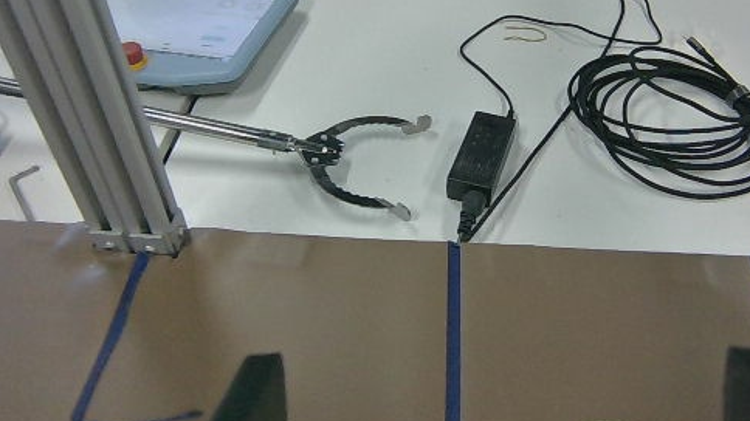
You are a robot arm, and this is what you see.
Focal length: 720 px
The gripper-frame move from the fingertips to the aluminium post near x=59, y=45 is 24.3 cm to the left, 6.5 cm up and 27.5 cm forward.
